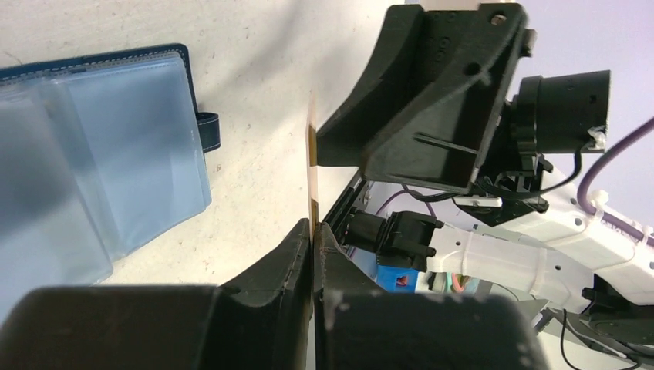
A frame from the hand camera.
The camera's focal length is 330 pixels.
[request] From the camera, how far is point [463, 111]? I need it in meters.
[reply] 0.179 meters
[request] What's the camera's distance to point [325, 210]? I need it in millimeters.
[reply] 478 millimeters
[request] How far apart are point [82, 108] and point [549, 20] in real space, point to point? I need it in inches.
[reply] 24.9 inches
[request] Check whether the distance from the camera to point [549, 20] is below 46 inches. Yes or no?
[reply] yes
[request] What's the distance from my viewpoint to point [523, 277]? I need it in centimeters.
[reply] 42.1 centimeters
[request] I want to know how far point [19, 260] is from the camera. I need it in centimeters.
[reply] 13.4 centimeters
